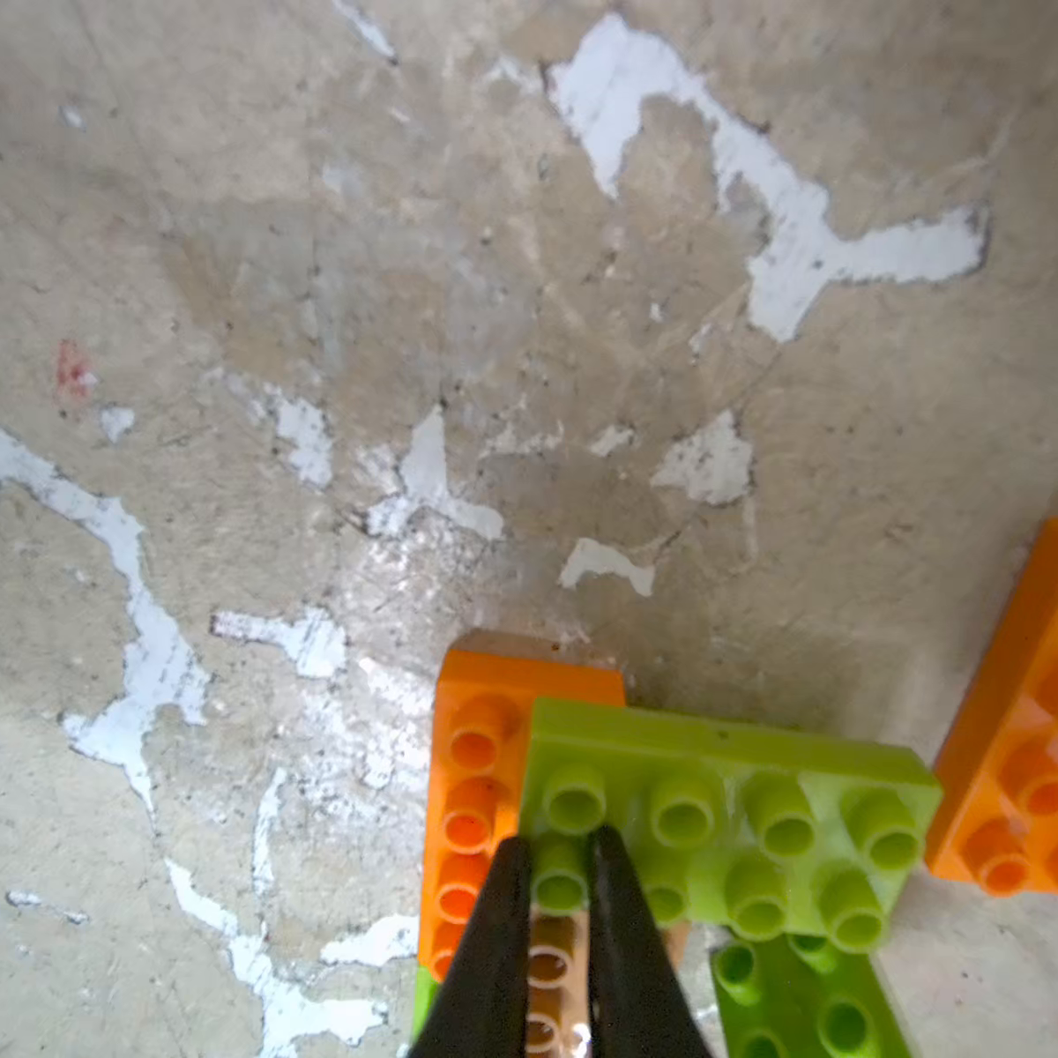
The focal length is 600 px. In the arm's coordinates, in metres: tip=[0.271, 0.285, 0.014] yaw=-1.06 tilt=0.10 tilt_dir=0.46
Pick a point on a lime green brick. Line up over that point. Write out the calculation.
Lime green brick: pixel (728, 825)
Spot straight below the gripper: (558, 865)
Error right in the image: about 0.027 m
Error up in the image: about 0.007 m
Image right, in the arm's axes = (cos(yaw), sin(yaw)) = (cos(-1.06), sin(-1.06)) = (0.489, -0.872)
Image up, in the arm's axes = (-sin(yaw), cos(yaw)) = (0.872, 0.489)
Move = error right * image right + error up * image up = 0.027 * (0.489, -0.872) + 0.007 * (0.872, 0.489) = (0.019, -0.020) m
Goal = tip + move = (0.271, 0.285) + (0.019, -0.020) = (0.290, 0.265) m
Distance to move = sqrt(0.019^2 + (-0.020)^2) = 0.028 m
Lined up already (within 0.02 m)? 0.028 >= 0.02, so no
